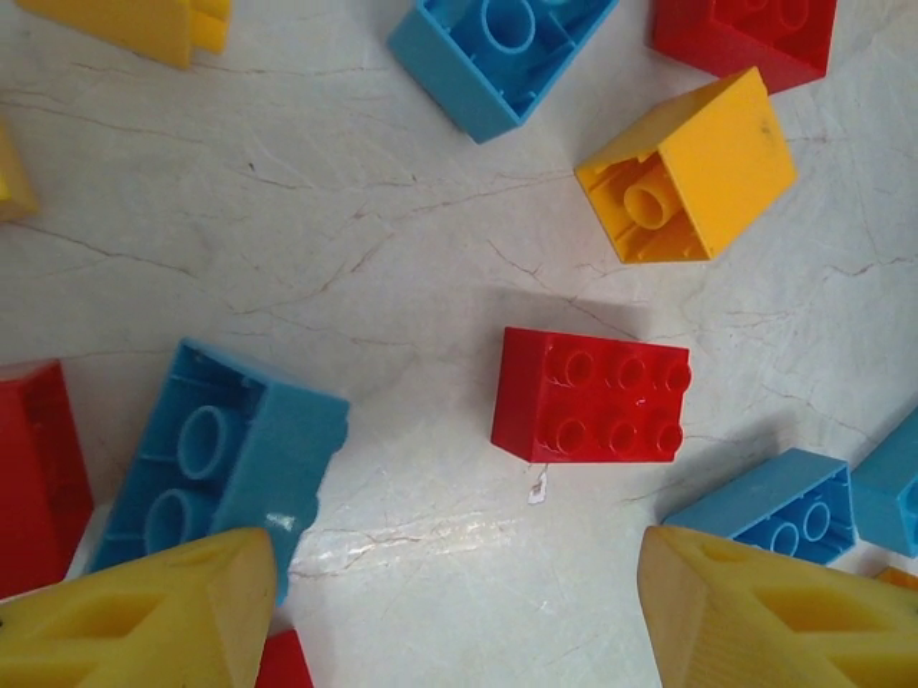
Determine the lateral and vertical displacement of the end effector required to align it with the small yellow plastic brick located at column 677, row 187 in the gripper's frame.
=> right: 5.2 cm / up: 4.9 cm
From the fingertips, how far forward (along the gripper axis) is the red block located at column 581, row 400?
=> 5.0 cm
How far must I translate sideways so my jaws align with the red block located at column 581, row 400?
=> right: 3.1 cm
how far sideways is the long blue brick located at column 785, row 508 from the tool tip
=> right: 10.7 cm
